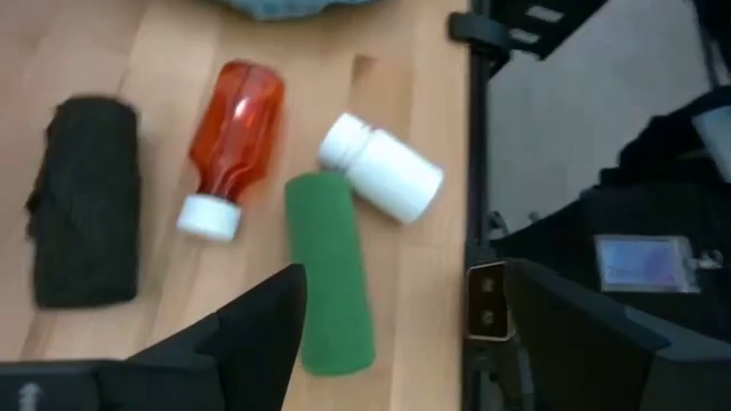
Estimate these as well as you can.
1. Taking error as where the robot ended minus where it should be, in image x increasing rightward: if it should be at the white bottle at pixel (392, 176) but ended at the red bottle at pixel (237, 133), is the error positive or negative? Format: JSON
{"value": "negative"}
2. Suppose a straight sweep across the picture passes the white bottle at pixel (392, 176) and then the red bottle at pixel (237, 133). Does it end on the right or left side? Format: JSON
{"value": "left"}
